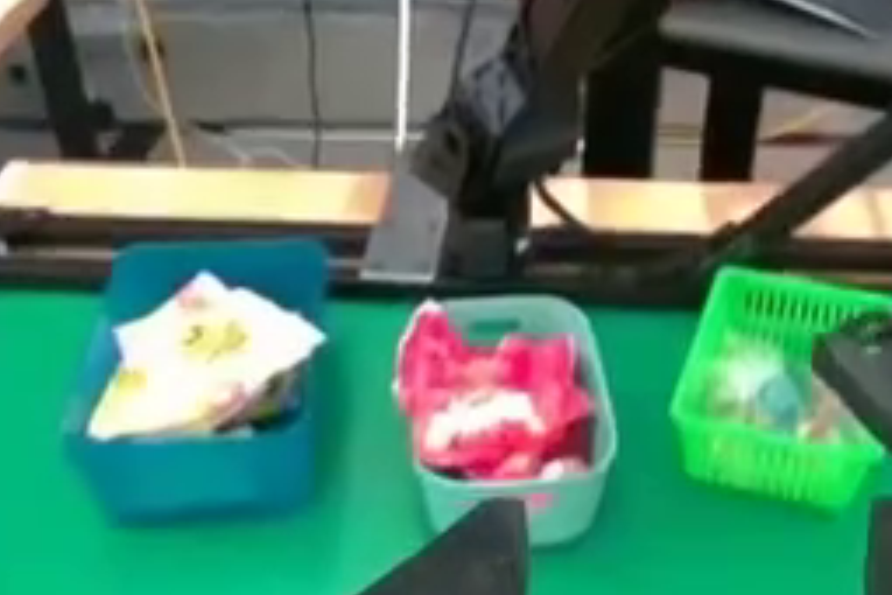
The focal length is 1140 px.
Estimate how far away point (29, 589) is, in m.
0.560
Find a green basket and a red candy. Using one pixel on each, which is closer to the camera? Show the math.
Green basket: at (774, 309), depth: about 69.9 cm
Red candy: at (494, 400), depth: about 60.5 cm
Compare the depths: 60.5 < 69.9
Closer to the camera: red candy
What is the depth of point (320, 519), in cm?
60.5
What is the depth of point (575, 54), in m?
0.639
